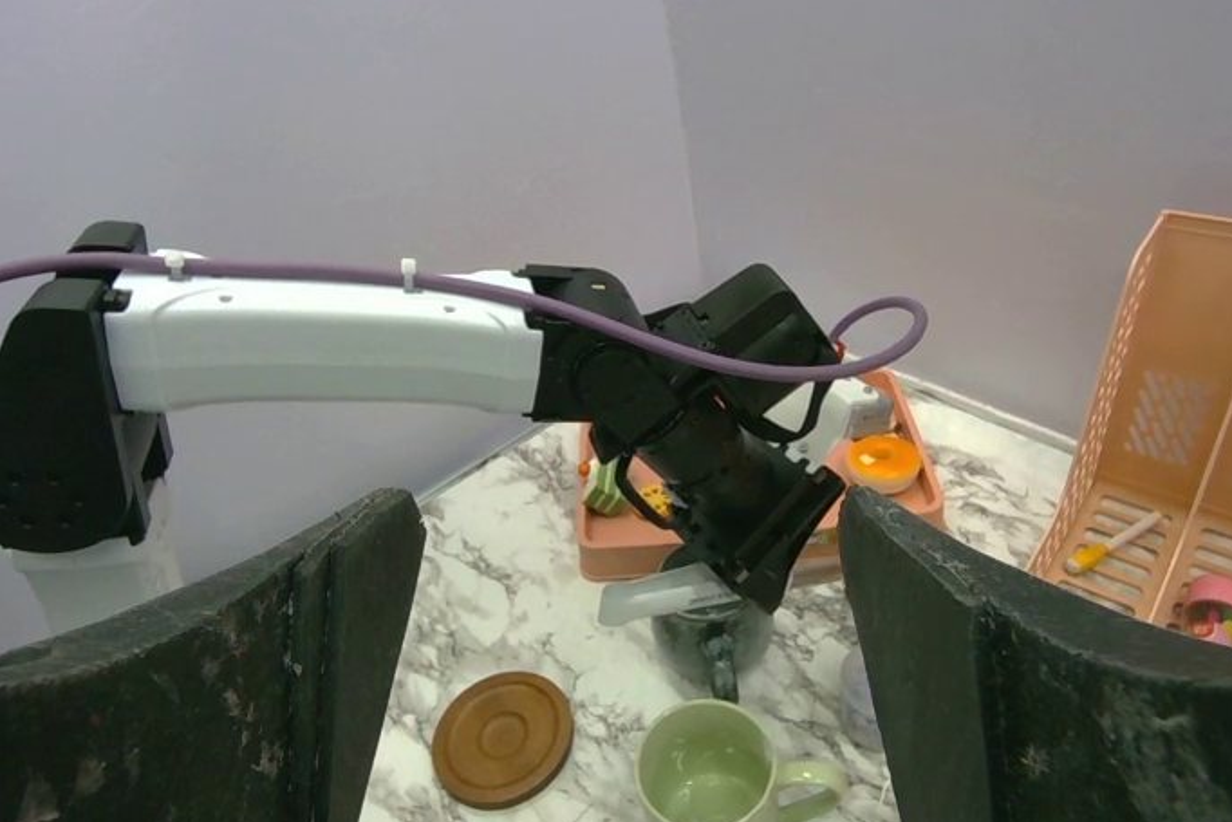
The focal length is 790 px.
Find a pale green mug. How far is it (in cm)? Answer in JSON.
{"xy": [714, 779], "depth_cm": 53.4}
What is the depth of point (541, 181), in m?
0.867
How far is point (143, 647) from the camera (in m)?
0.074
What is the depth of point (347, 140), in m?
0.712
